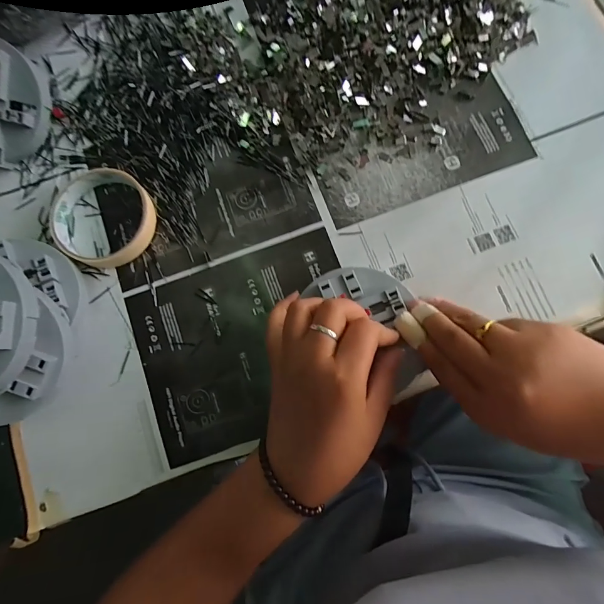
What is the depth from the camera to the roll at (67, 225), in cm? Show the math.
Edges: (48, 219), (157, 219)
Actual span across the view ≈ 9.3 cm
Span in pixels = 157 − 48 = 109 px
Focal length ≈ 350 px
Depth = focal length × actual span / span in pixels = 350 × 9.3 / 109 = 29.9 cm
